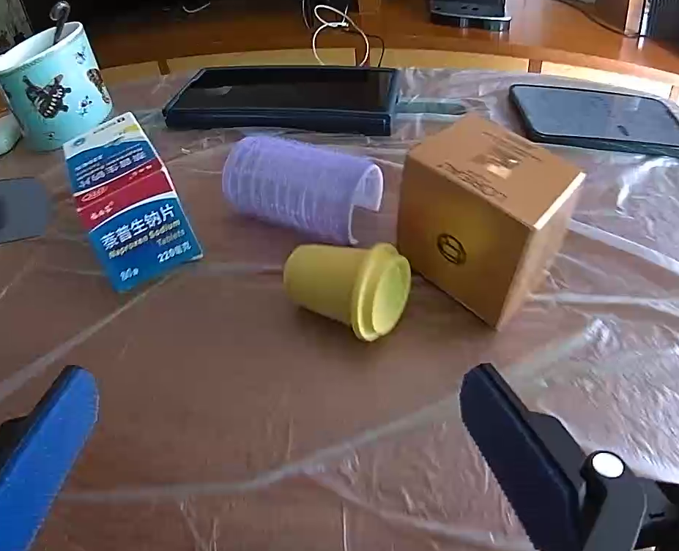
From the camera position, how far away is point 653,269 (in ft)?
0.616

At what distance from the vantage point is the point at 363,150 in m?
0.253

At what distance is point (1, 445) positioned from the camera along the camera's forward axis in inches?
2.59

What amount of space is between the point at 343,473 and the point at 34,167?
0.308 metres

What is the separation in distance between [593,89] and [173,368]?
340mm

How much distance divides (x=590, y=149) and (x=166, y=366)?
0.269 metres

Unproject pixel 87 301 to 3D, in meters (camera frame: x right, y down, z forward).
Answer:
(-0.122, 0.014, 0.197)

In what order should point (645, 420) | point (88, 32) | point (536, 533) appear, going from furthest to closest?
point (88, 32)
point (645, 420)
point (536, 533)

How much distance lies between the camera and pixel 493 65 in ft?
3.420

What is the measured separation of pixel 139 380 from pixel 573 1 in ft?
5.774

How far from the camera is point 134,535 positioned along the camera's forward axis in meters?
0.129

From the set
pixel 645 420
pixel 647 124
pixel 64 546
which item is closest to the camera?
pixel 64 546

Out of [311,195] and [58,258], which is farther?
[58,258]

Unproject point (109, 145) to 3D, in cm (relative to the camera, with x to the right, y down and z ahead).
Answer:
(-11.8, -6.7, 20.4)

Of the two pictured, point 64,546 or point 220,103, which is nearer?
point 64,546

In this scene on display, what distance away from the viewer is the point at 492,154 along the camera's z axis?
0.157 meters

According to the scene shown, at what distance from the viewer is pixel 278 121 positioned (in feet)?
0.882

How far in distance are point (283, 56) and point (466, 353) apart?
111.1cm

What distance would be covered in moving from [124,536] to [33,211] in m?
0.116

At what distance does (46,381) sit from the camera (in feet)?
0.551

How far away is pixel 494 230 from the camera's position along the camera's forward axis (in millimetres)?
147

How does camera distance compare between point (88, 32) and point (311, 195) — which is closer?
point (311, 195)

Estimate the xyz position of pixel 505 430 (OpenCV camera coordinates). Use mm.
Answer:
(38, 35, 92)
